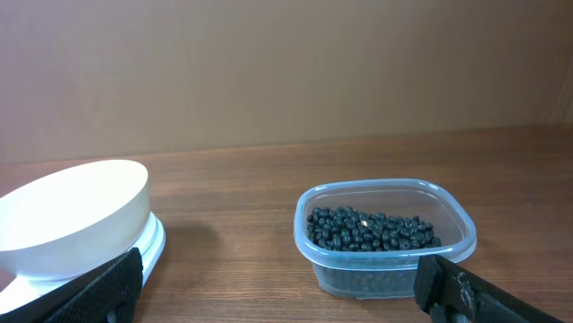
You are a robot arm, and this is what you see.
> How far left or right of the fingertips is the round plain white bowl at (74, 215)?
a) left: 10.6 inches
b) right: 10.6 inches
a)
> how far till the fingertips are even with the round plain white bowl
a) 5.0 inches
b) 9.1 inches
b)
> What is the up/down distance the TCP must travel in the tool frame to align with the scale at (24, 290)?
a) down: 7.3 inches
b) up: 7.3 inches
a)
> Relative to my gripper, is the scale on the left or the right?
a) left
b) right
a)
